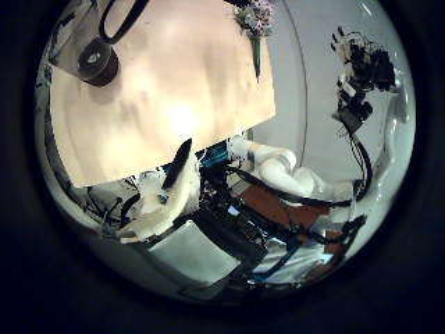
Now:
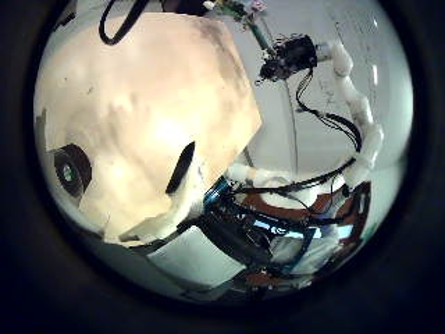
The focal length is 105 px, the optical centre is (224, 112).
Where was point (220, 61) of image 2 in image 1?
[250, 46]
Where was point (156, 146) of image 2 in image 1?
[182, 80]
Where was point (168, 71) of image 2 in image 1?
[210, 35]
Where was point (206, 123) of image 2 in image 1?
[227, 84]
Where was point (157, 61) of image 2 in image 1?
[204, 26]
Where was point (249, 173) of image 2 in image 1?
[251, 148]
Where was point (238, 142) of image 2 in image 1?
[249, 117]
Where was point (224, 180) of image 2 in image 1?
[225, 149]
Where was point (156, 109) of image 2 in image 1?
[193, 54]
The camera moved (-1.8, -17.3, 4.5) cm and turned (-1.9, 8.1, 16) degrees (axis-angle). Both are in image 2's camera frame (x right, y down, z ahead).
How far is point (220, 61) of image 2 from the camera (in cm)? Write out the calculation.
Match in image 1: (250, 46)
Lens distortion: too large to triangulate
Estimated depth: about 49.2 cm
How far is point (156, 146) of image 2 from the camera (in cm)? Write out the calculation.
Match in image 1: (182, 80)
Lens distortion: too large to triangulate
Estimated depth: about 26.6 cm
